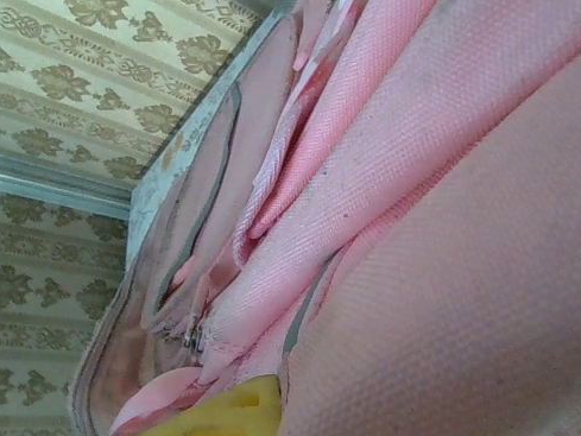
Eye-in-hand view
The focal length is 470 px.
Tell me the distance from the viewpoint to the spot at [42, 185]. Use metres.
Around 0.742 m
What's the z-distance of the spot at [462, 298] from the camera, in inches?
Around 2.4 in
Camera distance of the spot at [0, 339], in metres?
Around 0.642 m
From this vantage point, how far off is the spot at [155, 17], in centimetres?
Around 53.1 cm
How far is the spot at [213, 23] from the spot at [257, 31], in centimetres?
Around 6.1 cm
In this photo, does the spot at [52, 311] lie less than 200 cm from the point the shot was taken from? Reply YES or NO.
YES
